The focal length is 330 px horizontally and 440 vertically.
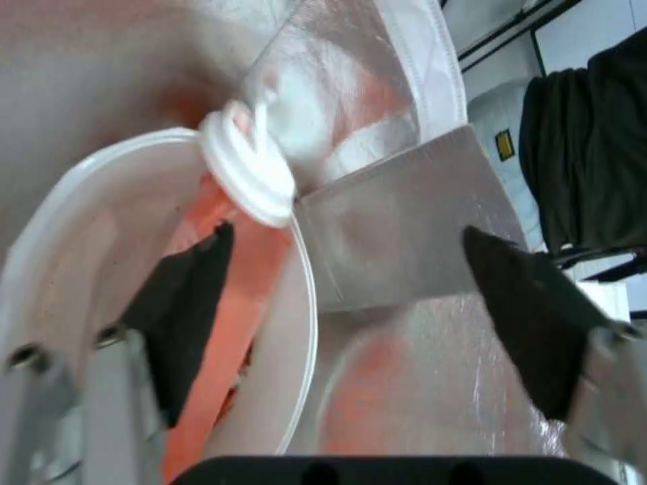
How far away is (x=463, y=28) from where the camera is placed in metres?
2.279

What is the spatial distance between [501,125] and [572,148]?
0.150m

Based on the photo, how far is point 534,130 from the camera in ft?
2.370

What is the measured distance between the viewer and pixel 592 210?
680mm

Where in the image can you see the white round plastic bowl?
[297,376]

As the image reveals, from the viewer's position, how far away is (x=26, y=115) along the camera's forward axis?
0.198m

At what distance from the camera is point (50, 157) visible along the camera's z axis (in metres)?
0.222

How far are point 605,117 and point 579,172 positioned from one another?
3.54 inches

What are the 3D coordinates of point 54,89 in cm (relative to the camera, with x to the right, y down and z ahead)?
(-17.3, -7.5, 20.2)

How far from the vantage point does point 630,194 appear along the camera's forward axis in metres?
0.634

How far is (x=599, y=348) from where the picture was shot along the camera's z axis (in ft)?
0.247

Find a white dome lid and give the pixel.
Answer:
[247, 171]

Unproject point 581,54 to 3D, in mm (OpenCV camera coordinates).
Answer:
(1492, -833, 1836)

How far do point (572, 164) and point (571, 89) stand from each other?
4.73 inches

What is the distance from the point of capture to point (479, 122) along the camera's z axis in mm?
798

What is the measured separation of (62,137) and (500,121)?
83.1 cm
